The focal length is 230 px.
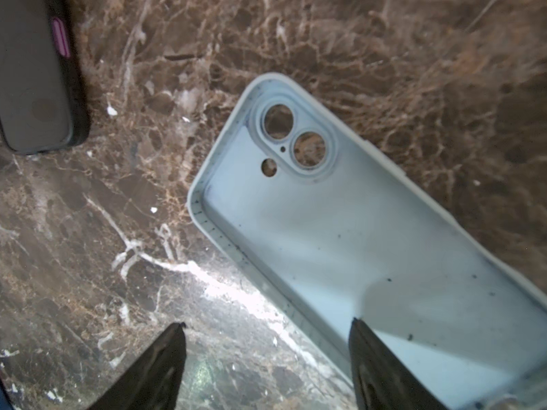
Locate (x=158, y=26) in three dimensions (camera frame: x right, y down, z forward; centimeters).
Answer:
(-5.6, -8.1, 10.9)

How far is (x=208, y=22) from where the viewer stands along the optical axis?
10.1cm

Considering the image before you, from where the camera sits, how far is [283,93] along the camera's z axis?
9.3 centimetres

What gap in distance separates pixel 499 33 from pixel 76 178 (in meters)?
0.21

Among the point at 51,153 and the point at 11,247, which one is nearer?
the point at 51,153

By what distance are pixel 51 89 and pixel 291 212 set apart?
0.15 m

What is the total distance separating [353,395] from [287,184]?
3.99 inches

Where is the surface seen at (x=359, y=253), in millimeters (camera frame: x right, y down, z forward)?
(36, 19, 96)

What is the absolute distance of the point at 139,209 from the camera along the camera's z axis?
0.13 m

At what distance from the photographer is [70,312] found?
173mm

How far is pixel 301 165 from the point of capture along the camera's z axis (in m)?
0.10

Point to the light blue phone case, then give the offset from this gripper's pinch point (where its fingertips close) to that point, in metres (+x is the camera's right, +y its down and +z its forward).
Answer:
[365,247], offset (0.041, -0.033, 0.000)

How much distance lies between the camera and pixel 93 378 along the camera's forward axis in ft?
0.58

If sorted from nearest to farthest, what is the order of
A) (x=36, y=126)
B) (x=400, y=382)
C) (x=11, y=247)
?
(x=400, y=382) → (x=36, y=126) → (x=11, y=247)

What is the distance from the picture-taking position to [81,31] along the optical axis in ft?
0.40

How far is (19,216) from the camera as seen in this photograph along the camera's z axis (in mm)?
171

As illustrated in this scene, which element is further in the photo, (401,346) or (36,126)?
(36,126)

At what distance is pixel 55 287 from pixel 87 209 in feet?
0.26
